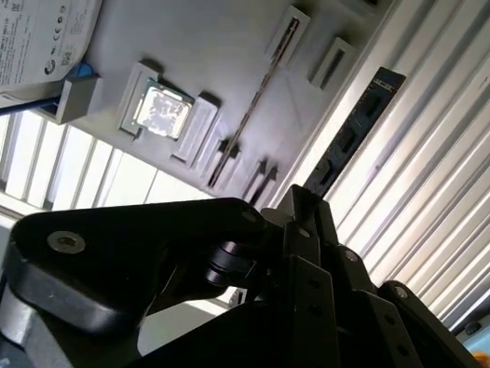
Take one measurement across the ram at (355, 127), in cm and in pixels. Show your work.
True span ≈ 5.6 cm
Opposite edges: (313, 192), (393, 71)
Span in pixels = √((393 - 313)² + (192 - 71)²) = 145 px
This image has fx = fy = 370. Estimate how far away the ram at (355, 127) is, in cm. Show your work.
Distance = focal length · true span / span in pixels = 370 · 5.6 / 145 = 14.3 cm
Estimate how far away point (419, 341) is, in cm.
10.1
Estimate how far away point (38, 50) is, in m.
0.21
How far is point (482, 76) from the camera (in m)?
0.28
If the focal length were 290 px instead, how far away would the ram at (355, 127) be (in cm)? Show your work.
Distance = focal length · true span / span in pixels = 290 · 5.6 / 145 = 11.2 cm
